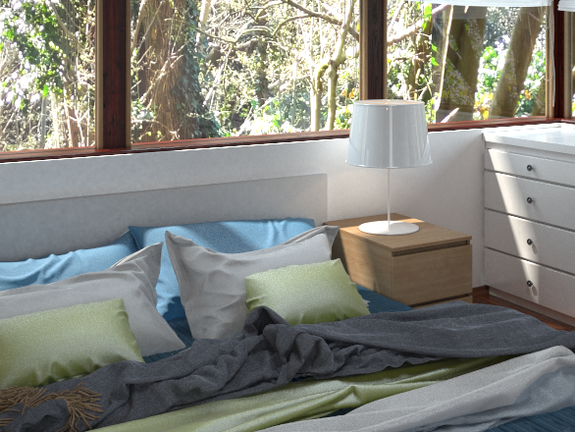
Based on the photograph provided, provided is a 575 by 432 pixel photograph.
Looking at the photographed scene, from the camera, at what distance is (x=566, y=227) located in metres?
4.15

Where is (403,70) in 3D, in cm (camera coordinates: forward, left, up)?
(448, -61, 76)

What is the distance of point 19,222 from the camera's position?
3.55 meters

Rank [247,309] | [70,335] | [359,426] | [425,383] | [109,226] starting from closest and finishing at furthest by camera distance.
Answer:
[359,426]
[425,383]
[70,335]
[247,309]
[109,226]

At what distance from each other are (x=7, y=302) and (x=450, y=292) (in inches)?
72.0

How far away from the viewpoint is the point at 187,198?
3856 mm

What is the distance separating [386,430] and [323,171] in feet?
6.46

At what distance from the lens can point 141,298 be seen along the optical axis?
3.23m

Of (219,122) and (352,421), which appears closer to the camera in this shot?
(352,421)

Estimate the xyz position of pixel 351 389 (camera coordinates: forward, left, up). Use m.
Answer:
(2.63, -0.19, -0.49)

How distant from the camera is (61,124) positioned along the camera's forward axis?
3719 mm

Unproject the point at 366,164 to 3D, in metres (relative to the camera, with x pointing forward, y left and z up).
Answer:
(3.83, -0.35, 0.23)

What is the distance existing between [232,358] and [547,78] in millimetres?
3073

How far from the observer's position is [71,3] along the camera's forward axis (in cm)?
363

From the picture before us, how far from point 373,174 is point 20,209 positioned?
1687 mm

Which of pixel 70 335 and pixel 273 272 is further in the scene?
pixel 273 272

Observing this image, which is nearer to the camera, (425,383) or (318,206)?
(425,383)

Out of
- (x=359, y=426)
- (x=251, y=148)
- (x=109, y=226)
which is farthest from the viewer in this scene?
(x=251, y=148)

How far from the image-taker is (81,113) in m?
3.75

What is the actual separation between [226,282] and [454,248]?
42.6 inches

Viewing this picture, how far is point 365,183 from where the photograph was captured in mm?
4319

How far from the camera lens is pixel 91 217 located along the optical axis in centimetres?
368

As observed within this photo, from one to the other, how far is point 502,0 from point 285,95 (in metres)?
1.46
